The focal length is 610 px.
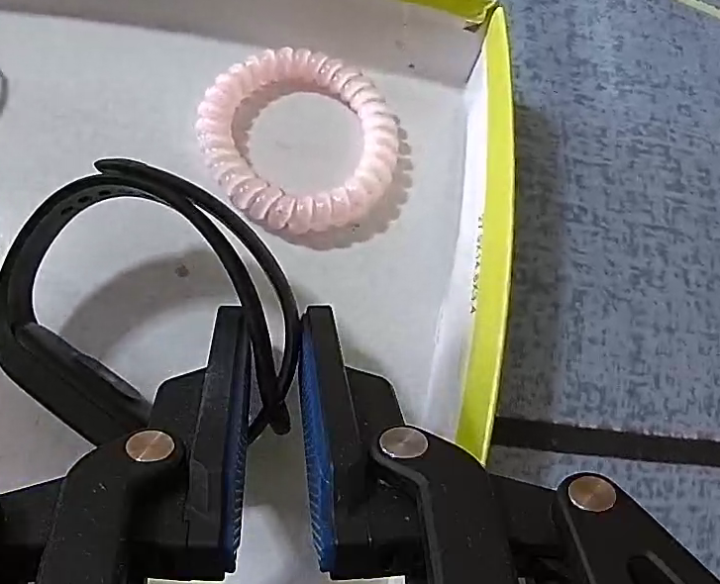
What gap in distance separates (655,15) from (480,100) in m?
0.102

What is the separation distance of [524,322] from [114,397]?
0.093 metres

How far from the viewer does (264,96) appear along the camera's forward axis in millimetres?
153

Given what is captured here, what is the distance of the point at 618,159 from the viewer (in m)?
0.164

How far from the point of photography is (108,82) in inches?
6.00

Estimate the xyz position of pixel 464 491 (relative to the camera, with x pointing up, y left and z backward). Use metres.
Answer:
(-0.025, -0.013, -0.072)

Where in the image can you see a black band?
(36, 262)

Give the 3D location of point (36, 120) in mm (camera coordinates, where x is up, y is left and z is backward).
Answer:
(45, 89, -145)

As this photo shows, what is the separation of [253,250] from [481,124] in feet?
0.207

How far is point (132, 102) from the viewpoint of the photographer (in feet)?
0.496

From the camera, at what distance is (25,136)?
5.65 inches

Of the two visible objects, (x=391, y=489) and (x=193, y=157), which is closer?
(x=391, y=489)

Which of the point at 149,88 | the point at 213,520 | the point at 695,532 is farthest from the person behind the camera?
the point at 149,88

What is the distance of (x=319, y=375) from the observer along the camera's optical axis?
0.310 feet

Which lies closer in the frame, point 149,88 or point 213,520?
point 213,520

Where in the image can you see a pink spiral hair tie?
(298, 144)

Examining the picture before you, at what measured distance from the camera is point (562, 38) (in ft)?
0.590

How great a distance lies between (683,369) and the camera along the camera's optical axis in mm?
144
